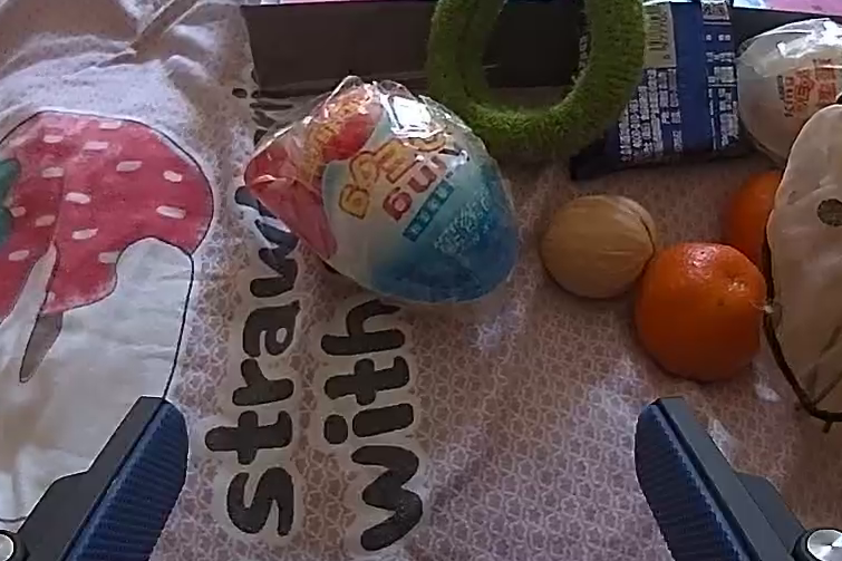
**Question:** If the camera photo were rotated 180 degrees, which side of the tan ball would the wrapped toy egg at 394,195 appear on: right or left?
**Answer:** right

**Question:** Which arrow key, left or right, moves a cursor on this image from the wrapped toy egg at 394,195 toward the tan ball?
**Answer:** right

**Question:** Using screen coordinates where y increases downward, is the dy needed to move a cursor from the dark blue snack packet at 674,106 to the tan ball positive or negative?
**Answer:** positive

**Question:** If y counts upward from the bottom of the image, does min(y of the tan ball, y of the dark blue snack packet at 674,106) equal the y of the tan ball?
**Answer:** yes

